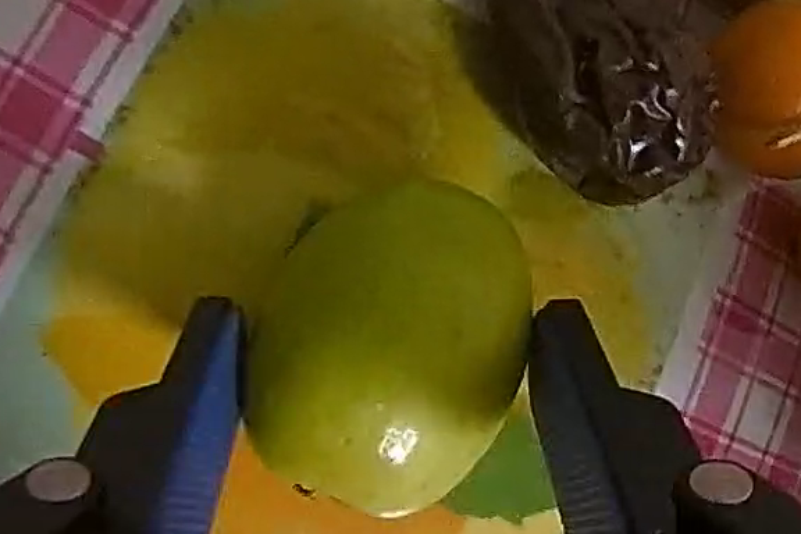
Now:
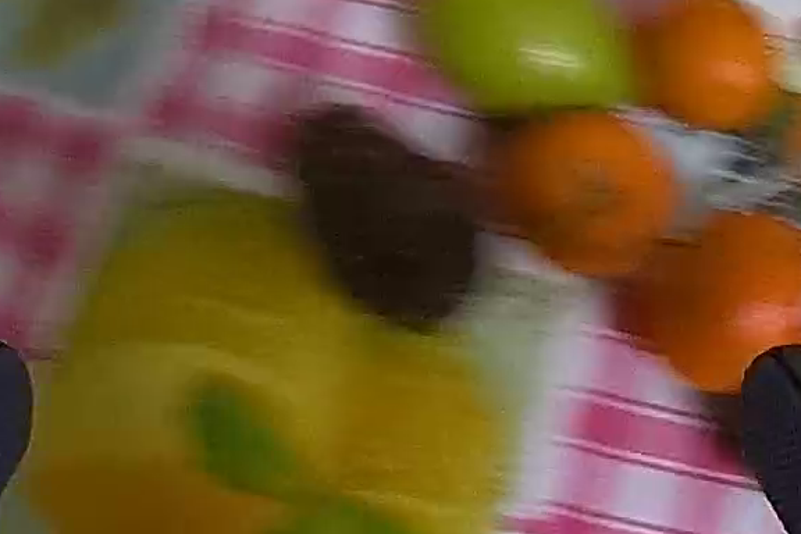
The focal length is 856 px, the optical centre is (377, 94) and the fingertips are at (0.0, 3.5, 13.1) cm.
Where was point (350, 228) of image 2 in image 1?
[574, 64]
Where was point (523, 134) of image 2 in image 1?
[751, 8]
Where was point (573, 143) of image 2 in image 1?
out of view
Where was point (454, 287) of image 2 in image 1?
[693, 164]
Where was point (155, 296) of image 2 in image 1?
[269, 93]
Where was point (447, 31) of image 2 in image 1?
out of view
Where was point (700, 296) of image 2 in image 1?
out of view
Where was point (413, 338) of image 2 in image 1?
[587, 205]
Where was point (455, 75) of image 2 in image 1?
out of view
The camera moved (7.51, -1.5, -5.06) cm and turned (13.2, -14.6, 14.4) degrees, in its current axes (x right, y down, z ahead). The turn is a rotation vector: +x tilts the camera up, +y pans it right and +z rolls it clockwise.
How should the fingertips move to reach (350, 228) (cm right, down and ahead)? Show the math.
In image 1: (574, 64)
Lens distortion: small
With the camera's turn undone = (574, 64) rotated by (-13.2, 14.6, -14.4) degrees = (837, 185)
Disparity in x = 837 - 350 = 487 px
Pixels from centre = 837 - 377 = 460 px
Depth = (focal length * move right - pixels from centre * move ahead) / disparity = (856 * 7.51 - 460 * (-5.06)) / 487 = (6428.56 - (-2327.6)) / 487 = 8756.16 / 487 = 18.0 cm
Right of the camera = (x - centre x) * depth / focal length = (350 - 377) * 18.0 / 856 = -0.6 cm
Down from the camera = (y - centre y) * depth / focal length = (228 - 94) * 18.0 / 856 = 2.8 cm
From the fingertips = (right, down, depth) - fingertips = (-0.6, 2.8, 18.0) - (0.0, 3.5, 13.1) = (-0.6, -0.7, 4.9) cm
If I closed now, would that point be between the fingertips? no
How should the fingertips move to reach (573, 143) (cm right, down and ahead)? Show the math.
In image 1: out of view, so can't triangulate
Depth ≈ 17.3 cm
Right of the camera = (x - centre x) * depth / focal length = (573 - 377) * 17.3 / 856 = 4.0 cm
Down from the camera = (y - centre y) * depth / focal length = (143 - 94) * 17.3 / 856 = 1.0 cm
From the fingertips = (right, down, depth) - fingertips = (4.0, 1.0, 17.3) - (0.0, 3.5, 13.1) = (4.0, -2.5, 4.2) cm
If I closed now, would that point be between the fingertips? no
